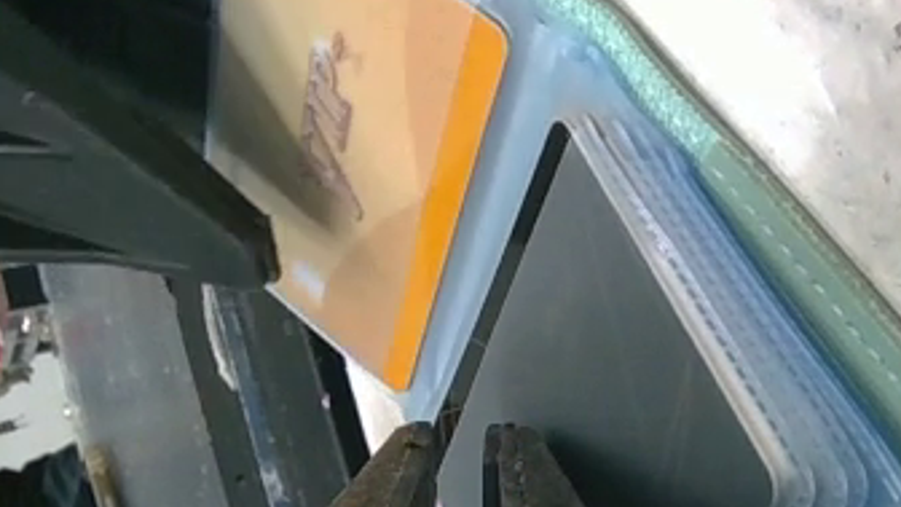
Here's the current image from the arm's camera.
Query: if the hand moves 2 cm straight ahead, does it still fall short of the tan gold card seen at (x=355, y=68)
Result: Yes
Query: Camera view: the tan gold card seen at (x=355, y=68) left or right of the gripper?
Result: Left
